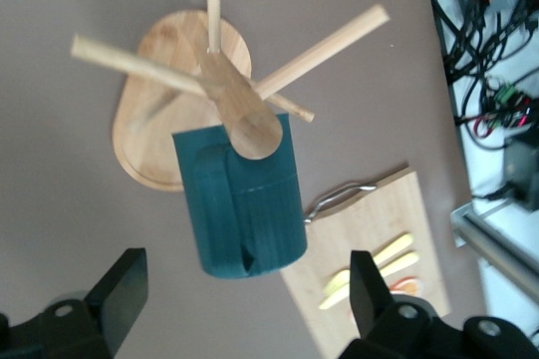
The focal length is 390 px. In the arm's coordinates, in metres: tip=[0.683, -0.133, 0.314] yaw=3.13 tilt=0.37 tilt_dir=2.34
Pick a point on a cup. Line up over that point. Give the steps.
Cup: pixel (243, 200)
Going straight down, the gripper lands at: (226, 209)
Offset right in the image ≈ 0.010 m
Offset up in the image ≈ 0.004 m
Image right, in the arm's axes = (cos(yaw), sin(yaw)) = (cos(3.13), sin(3.13)) = (-1.000, 0.012)
Image up, in the arm's axes = (-sin(yaw), cos(yaw)) = (-0.012, -1.000)
Move = offset right · image right + offset up · image up = 0.010 · (-1.000, 0.012) + 0.004 · (-0.012, -1.000) = (-0.010, -0.004) m
Goal = tip + move = (0.683, -0.133) + (-0.010, -0.004) = (0.673, -0.137) m
Distance to move = √((-0.010)² + (-0.004)²) = 0.011 m
Lined up already (within 0.02 m)? 0.011 < 0.02, so yes
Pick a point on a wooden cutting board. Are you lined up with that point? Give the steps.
Wooden cutting board: pixel (374, 217)
Going straight down, the gripper lands at: (226, 209)
Offset right in the image ≈ 0.248 m
Offset up in the image ≈ -0.207 m
Image right, in the arm's axes = (cos(yaw), sin(yaw)) = (cos(3.13), sin(3.13)) = (-1.000, 0.012)
Image up, in the arm's axes = (-sin(yaw), cos(yaw)) = (-0.012, -1.000)
Move = offset right · image right + offset up · image up = 0.248 · (-1.000, 0.012) + (-0.207) · (-0.012, -1.000) = (-0.246, 0.210) m
Goal = tip + move = (0.683, -0.133) + (-0.246, 0.210) = (0.437, 0.077) m
Distance to move = √((-0.246)² + 0.210²) = 0.323 m
Lined up (within 0.02 m)? 0.323 ≥ 0.02, so no
